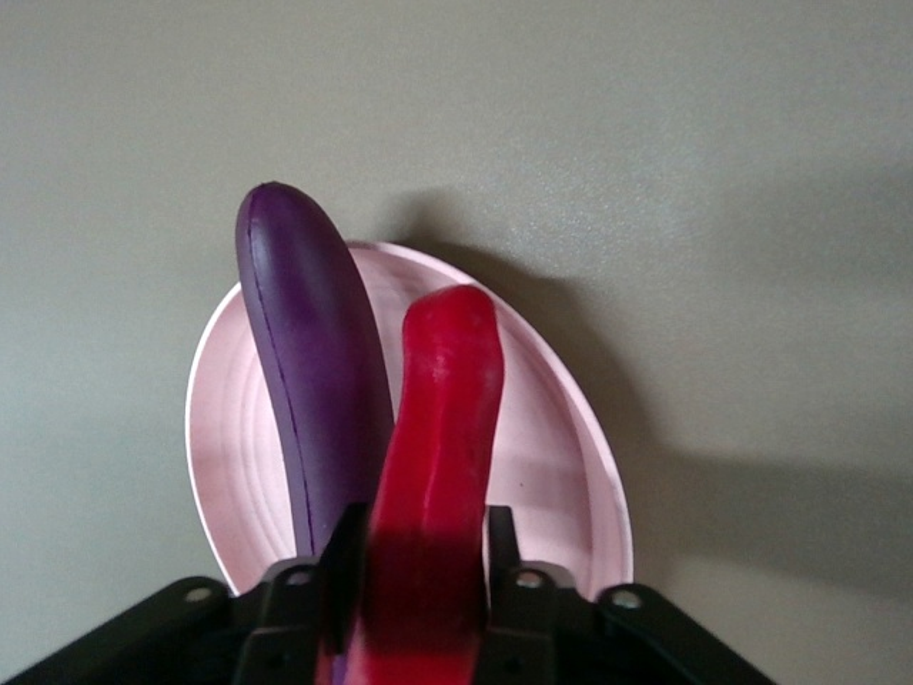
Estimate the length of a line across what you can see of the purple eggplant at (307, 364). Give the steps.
Actual span ≈ 3.7 cm
Edges: (264, 374), (381, 349)
Apparent span = √((381 - 264)² + (374 - 349)²) = 120 px
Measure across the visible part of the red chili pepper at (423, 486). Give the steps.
Actual span ≈ 2.6 cm
Edges: (381, 480), (484, 496)
Apparent span = √((484 - 381)² + (496 - 480)²) = 104 px
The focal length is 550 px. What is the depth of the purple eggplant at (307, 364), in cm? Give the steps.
Distance from the camera = focal length × actual span / apparent span = 550 × 3.7 / 120 = 17.0 cm
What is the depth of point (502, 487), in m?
0.20
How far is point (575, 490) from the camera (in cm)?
18.4
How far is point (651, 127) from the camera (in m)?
0.16
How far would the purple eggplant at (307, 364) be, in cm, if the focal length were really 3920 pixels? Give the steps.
Distance from the camera = focal length × actual span / apparent span = 3920 × 3.7 / 120 = 120.9 cm
